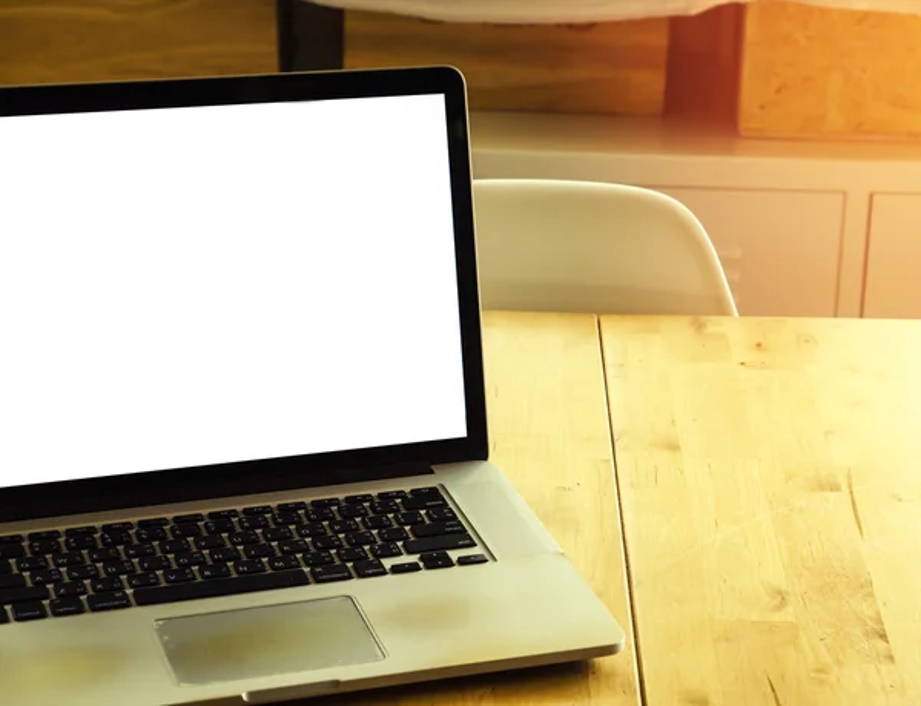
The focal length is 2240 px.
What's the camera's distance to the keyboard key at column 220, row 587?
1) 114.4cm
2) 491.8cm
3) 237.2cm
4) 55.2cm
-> 1) 114.4cm
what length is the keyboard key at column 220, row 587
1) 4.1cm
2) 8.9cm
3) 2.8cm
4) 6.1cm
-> 2) 8.9cm
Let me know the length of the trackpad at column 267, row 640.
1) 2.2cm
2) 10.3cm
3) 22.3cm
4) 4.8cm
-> 2) 10.3cm
